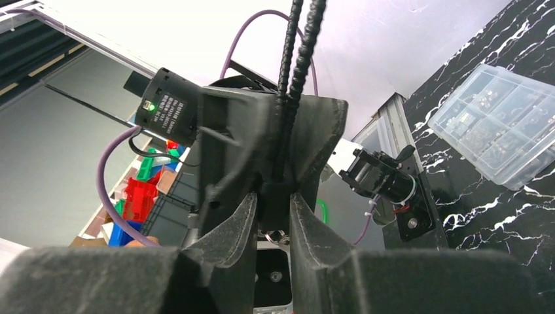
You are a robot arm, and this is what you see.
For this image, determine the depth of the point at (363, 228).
about 0.64 meters

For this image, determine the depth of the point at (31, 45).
about 2.73 meters

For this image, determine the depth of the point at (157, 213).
about 2.33 meters

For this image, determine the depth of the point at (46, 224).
about 2.30 meters

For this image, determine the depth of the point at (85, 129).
about 2.83 meters

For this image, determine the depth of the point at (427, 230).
about 0.48 meters

